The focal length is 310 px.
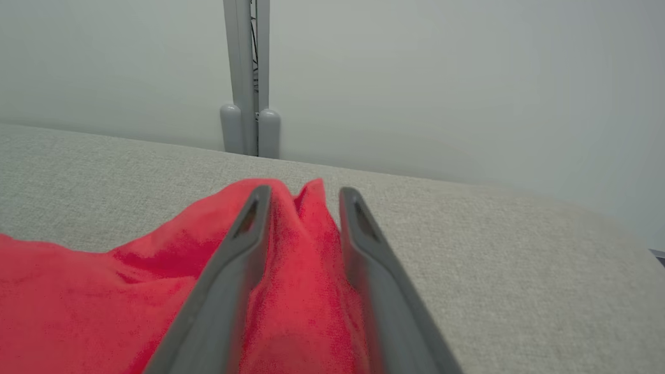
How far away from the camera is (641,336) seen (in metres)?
0.23

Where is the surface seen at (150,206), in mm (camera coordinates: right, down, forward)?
(-144, 16, 234)

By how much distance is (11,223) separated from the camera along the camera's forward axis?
201 millimetres

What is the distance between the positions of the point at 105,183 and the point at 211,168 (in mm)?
88

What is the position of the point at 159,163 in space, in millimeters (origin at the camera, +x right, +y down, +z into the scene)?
(-162, -22, 277)

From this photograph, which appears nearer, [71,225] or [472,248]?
[71,225]

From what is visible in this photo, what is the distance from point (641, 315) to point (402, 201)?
0.651 ft

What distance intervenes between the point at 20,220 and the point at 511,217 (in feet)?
1.33

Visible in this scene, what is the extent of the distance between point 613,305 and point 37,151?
0.51m

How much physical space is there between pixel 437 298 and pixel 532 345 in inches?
2.58

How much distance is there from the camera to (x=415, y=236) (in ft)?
0.85

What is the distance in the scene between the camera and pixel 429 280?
0.757ft

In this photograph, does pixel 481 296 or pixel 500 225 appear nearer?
pixel 481 296

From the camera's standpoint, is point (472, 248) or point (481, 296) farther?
point (472, 248)

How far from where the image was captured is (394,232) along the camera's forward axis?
0.845 ft

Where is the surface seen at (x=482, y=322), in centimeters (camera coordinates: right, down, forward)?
(10.0, 9.0, 21.6)

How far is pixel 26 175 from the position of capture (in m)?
0.24

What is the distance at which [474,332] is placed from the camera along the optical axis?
0.688 ft

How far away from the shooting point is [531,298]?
0.778 ft

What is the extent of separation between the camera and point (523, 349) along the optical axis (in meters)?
0.21

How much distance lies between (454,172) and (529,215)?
17.2 centimetres
